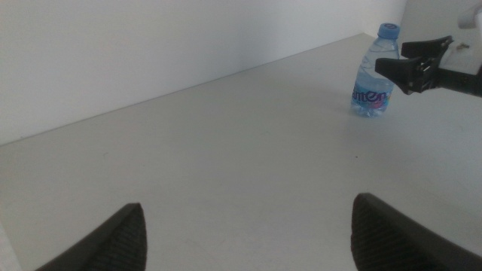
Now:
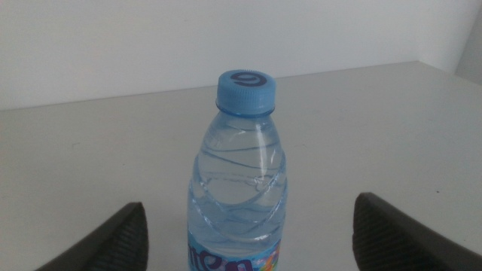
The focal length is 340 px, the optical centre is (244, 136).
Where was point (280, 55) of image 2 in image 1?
[238, 53]
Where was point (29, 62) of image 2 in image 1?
[43, 100]
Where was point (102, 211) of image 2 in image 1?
hidden
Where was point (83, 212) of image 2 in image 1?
hidden
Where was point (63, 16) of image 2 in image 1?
[63, 62]
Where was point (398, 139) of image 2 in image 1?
[331, 117]
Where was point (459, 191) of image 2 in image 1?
[368, 154]
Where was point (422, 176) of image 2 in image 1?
[345, 146]
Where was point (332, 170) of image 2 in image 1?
[283, 151]
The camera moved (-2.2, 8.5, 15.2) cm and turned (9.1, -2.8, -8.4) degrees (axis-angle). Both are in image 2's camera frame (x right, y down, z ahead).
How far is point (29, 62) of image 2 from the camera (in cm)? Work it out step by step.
In image 1: (43, 100)
Lens distortion: small
Without the rotation = (43, 100) rotated by (-9.1, 2.8, 8.4) degrees = (70, 127)
Parallax in y = 127 − 62 = 65 px
Pixels from centre = 127 − 136 = -9 px
Depth = (focal length × move down − pixels from centre × move ahead) / parallax = (340 × 8.5 − (-9) × 15.2) / 65 = (2890 − (-136.8)) / 65 = 3026.8 / 65 = 46.6 cm
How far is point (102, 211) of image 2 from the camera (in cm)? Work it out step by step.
In image 1: hidden, so can't triangulate
Estimated depth ≈ 32.0 cm
